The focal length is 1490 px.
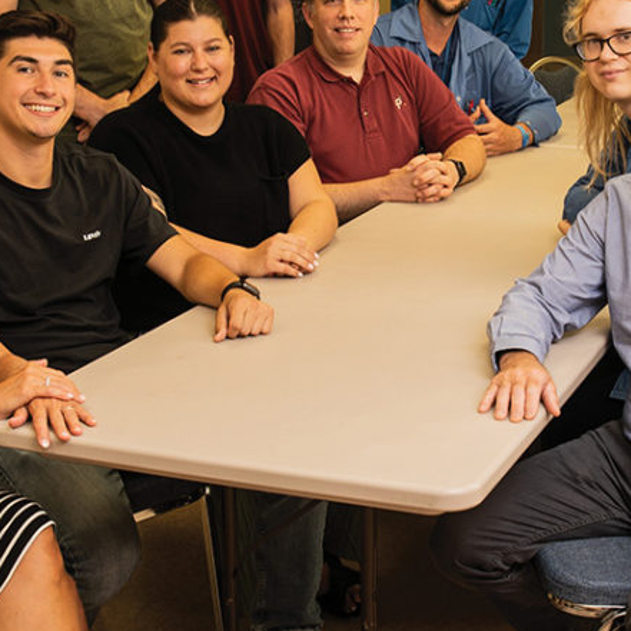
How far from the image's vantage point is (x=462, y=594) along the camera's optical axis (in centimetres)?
318

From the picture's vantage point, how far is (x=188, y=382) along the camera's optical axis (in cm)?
230

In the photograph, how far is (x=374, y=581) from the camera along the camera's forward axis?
2339 mm

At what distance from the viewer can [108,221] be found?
8.99ft

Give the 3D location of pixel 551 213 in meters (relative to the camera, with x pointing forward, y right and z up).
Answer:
(3.28, 0.52, 0.23)

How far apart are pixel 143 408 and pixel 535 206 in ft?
4.65

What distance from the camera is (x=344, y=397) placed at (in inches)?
86.8

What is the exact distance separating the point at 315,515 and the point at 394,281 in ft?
1.51

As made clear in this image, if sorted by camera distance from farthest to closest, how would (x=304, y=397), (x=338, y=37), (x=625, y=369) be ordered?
(x=338, y=37), (x=625, y=369), (x=304, y=397)

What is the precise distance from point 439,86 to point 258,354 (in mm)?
1459

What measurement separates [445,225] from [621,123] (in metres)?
0.49

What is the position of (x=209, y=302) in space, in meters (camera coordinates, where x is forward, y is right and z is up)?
(2.67, -0.19, 0.02)

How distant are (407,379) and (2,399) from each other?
0.60 m

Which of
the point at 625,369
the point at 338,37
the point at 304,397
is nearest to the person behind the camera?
the point at 304,397

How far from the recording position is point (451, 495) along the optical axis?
6.21ft

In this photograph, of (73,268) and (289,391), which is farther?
(73,268)

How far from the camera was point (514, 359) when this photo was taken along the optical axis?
2.24m

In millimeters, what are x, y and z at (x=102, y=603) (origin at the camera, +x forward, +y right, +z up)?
(2454, -345, -468)

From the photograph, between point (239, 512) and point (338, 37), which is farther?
point (338, 37)

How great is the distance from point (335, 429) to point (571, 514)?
51 cm

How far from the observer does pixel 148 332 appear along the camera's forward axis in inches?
105

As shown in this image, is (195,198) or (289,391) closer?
(289,391)

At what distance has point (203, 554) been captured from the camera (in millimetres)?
3463
